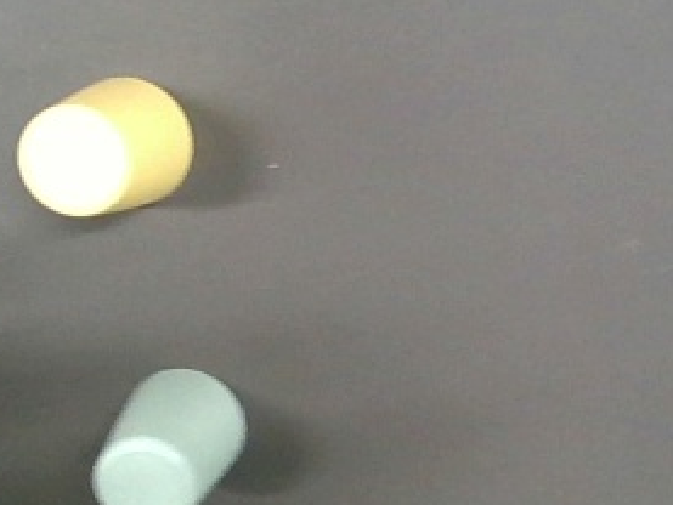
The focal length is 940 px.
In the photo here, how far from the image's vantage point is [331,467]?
23.65 inches

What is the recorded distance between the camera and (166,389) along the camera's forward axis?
0.58m

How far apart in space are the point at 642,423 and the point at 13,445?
40.1 centimetres

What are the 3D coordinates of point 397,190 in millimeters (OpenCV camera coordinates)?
(37, -36, 554)

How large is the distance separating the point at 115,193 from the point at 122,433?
0.454ft

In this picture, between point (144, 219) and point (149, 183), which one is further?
point (144, 219)

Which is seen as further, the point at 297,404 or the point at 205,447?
the point at 297,404

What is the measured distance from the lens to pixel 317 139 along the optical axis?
552mm

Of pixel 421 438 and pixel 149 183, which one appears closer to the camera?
pixel 149 183

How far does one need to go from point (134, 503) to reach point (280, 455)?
0.364ft

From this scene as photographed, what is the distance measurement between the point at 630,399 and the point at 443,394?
0.12 metres

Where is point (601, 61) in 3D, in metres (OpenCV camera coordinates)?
(0.150, -0.108, 0.525)

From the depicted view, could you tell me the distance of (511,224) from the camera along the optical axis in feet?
1.81

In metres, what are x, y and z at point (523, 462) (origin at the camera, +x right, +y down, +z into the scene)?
(0.119, 0.133, 0.587)

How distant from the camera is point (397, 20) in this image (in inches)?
20.92

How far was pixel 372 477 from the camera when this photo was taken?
599 millimetres

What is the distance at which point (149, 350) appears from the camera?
1.946 ft

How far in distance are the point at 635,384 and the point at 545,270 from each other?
9.3 cm

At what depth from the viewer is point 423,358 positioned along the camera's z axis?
1.893 feet

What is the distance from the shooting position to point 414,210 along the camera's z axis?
0.56 meters

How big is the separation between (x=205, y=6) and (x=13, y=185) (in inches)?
6.27
